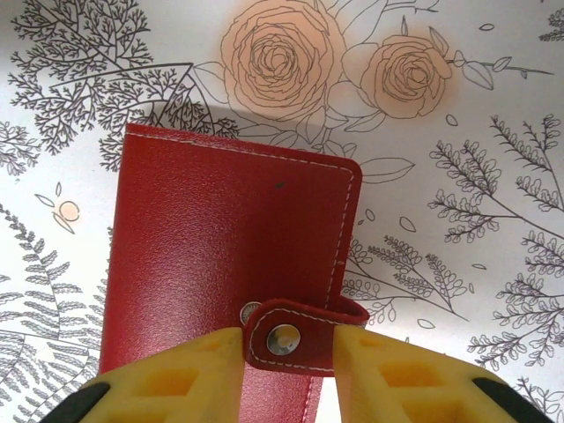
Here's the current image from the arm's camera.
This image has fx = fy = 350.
The separation between the fingertips and the card holder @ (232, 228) measures 36 millimeters.
Measured at the fingertips, my distance to the metal snap @ (283, 341) is 3 millimeters.
